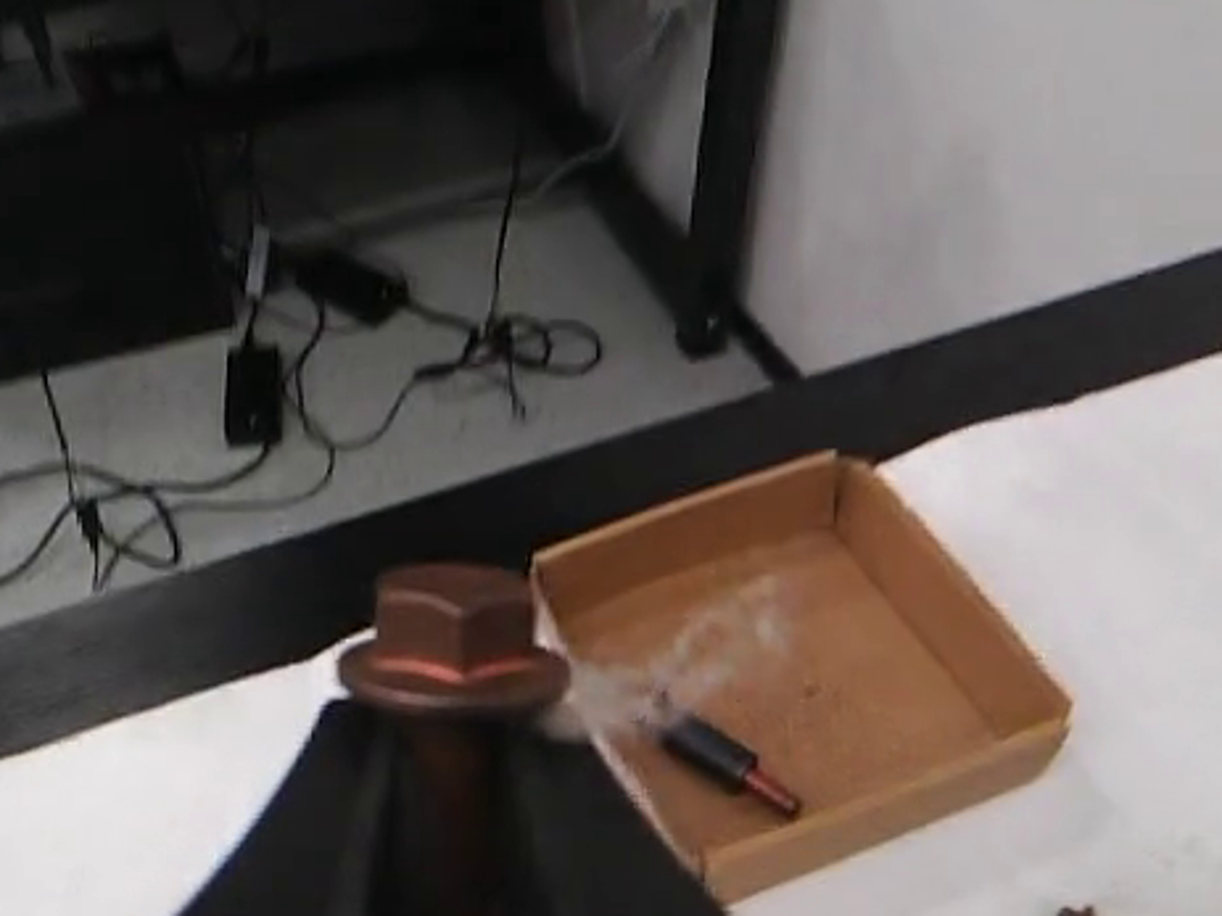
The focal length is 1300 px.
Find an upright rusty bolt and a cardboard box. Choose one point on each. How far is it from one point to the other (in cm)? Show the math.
Upright rusty bolt: pixel (452, 642), depth ≈ 10.8 cm
Cardboard box: pixel (896, 790), depth ≈ 47.2 cm
Gap in the image plane ≈ 20.1 cm
Depth gap = 47.2 - 10.8 = 36.4 cm
Straight-line distance = √(gap in the image plane² + depth gap²) = √(20.1² + 36.4²) = 41.6 cm
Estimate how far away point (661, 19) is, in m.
1.67
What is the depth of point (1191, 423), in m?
0.64
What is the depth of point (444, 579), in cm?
11.4
